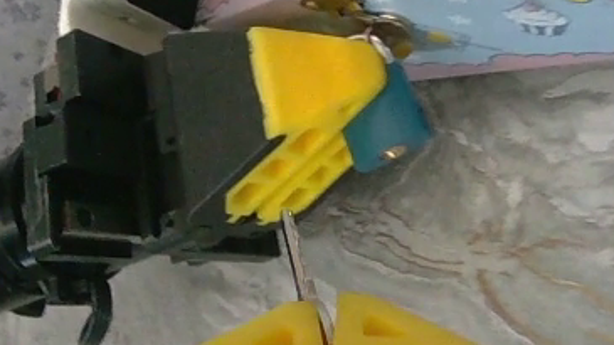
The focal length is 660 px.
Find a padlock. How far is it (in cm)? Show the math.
Position in the image: (392, 123)
Endpoints: (346, 133), (419, 99)
Span in the image = sqrt((419 - 346)^2 + (133 - 99)^2) = 81 px
Real span: about 2.4 cm
Distance = focal length * real span / span in the image = 660 * 2.4 / 81 = 19.6 cm
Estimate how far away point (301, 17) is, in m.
0.21
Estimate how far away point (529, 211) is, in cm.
20.1
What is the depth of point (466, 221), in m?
0.22
